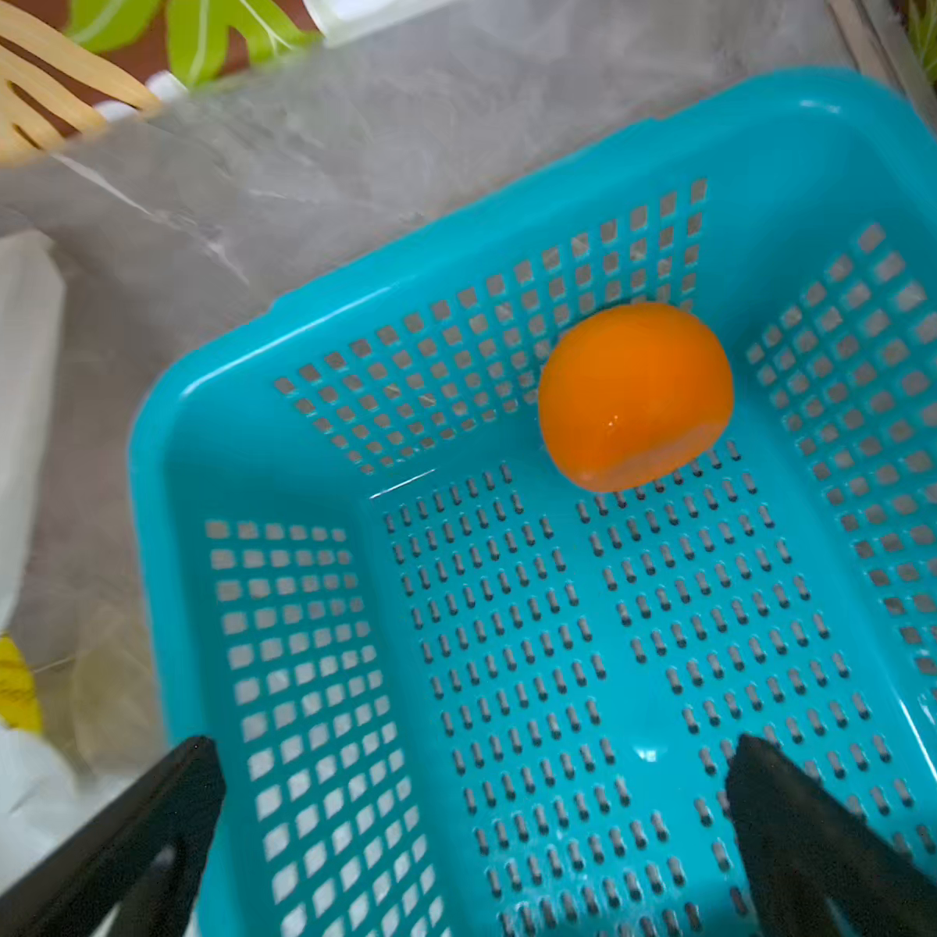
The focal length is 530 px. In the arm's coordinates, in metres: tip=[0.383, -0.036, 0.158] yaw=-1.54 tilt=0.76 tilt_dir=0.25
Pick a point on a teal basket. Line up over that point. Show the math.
Teal basket: pixel (476, 661)
Where the gripper would land: (540, 683)
Gap right in the image ≈ -0.028 m
Gap up in the image ≈ 0.008 m
Image right, in the arm's axes = (cos(yaw), sin(yaw)) = (cos(-1.54), sin(-1.54)) = (0.031, -1.000)
Image up, in the arm's axes = (-sin(yaw), cos(yaw)) = (1.000, 0.031)
Move = gap right × image right + gap up × image up = -0.028 × (0.031, -1.000) + 0.008 × (1.000, 0.031) = (0.007, 0.028) m
Goal = tip + move = (0.383, -0.036) + (0.007, 0.028) = (0.390, -0.008) m
Distance to move = √(0.007² + 0.028²) = 0.029 m
Lined up before the move (within 0.02 m)? 0.029 ≥ 0.02, so no
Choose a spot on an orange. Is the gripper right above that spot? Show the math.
Orange: pixel (638, 385)
Where the gripper would land: (540, 683)
Gap right in the image ≈ 0.043 m
Gap up in the image ≈ 0.100 m
Image right, in the arm's axes = (cos(yaw), sin(yaw)) = (cos(-1.54), sin(-1.54)) = (0.031, -1.000)
Image up, in the arm's axes = (-sin(yaw), cos(yaw)) = (1.000, 0.031)
Move = gap right × image right + gap up × image up = 0.043 × (0.031, -1.000) + 0.100 × (1.000, 0.031) = (0.101, -0.040) m
Goal = tip + move = (0.383, -0.036) + (0.101, -0.040) = (0.484, -0.076) m
Distance to move = √(0.101² + (-0.040)²) = 0.109 m
Lined up (within 0.02 m)? 0.109 ≥ 0.02, so no
